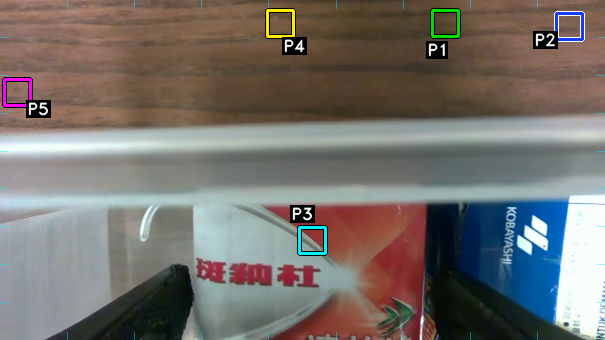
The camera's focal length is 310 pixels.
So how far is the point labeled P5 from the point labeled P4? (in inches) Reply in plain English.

approx 4.3 in

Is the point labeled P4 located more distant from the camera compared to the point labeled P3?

yes

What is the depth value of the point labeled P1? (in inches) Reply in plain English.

It's about 4.5 in away.

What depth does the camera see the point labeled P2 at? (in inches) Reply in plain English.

Estimated at 4.4 in.

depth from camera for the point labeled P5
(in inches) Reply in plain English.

Its depth is about 4.9 in.

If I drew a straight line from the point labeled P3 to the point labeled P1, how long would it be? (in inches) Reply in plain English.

Close to 3.8 in.

